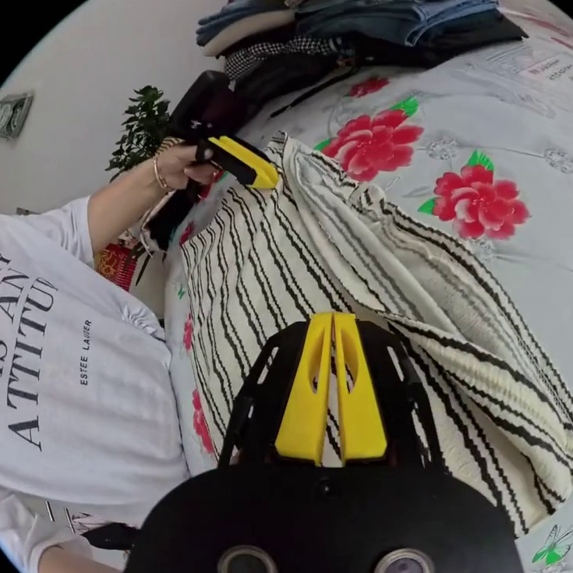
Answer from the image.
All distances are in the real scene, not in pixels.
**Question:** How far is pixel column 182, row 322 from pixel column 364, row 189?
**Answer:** 48.5 cm

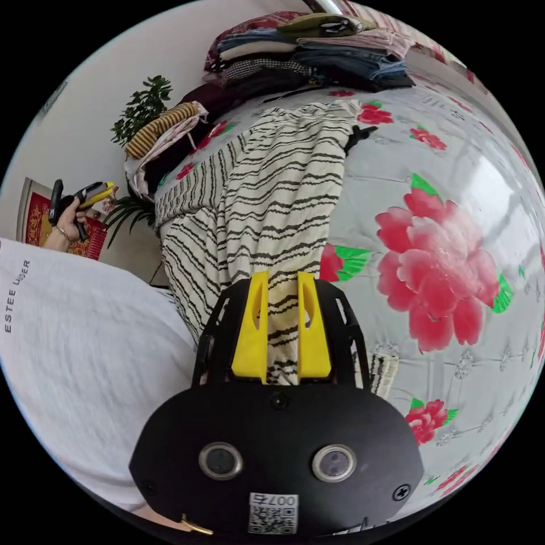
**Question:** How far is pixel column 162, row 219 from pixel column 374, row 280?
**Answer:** 59.0 cm

